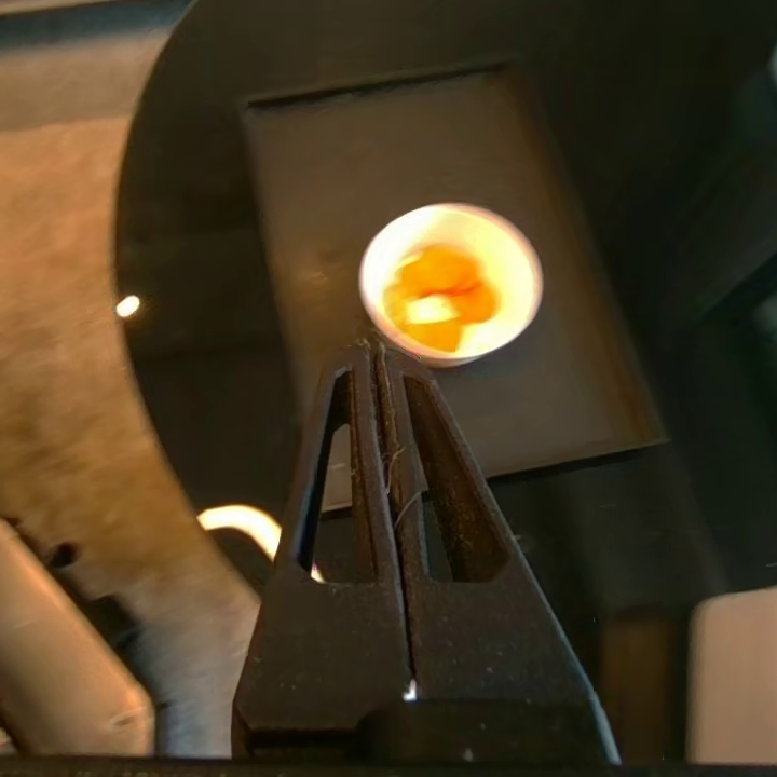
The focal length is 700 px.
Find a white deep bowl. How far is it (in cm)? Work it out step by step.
Position in the image: (453, 225)
Opposite edges: (371, 319), (530, 244)
Size in the image = √((530 - 371)² + (319 - 244)²) = 176 px
Physical size ≈ 12.6 cm
Distance from the camera = focal length × physical size / size in the image = 700 × 12.6 / 176 = 50.1 cm
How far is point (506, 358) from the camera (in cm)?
51.2
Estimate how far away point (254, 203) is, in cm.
56.9
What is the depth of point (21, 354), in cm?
100.7
